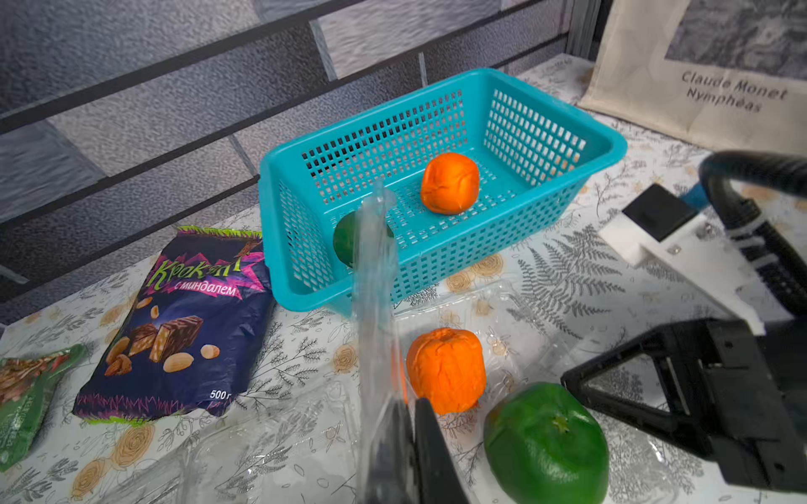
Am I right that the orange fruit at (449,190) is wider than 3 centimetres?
yep
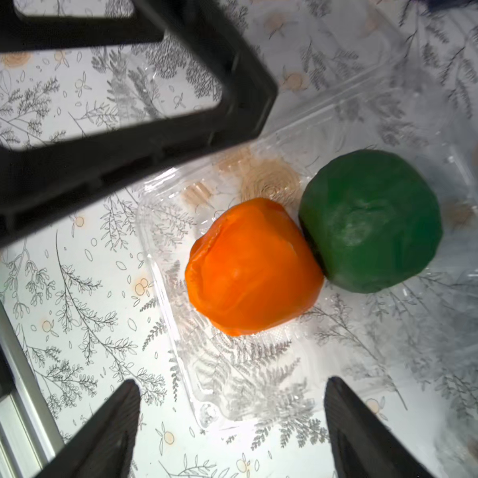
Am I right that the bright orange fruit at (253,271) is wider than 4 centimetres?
yep
